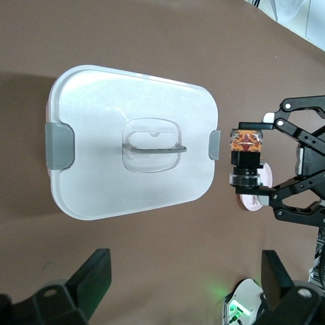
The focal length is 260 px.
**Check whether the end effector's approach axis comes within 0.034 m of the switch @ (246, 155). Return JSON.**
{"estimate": false}

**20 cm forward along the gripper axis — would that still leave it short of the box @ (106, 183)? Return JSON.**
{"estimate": true}

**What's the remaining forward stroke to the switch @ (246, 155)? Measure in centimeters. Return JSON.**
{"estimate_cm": 11.2}

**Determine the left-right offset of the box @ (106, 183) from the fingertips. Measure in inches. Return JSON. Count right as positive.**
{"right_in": -5.7}

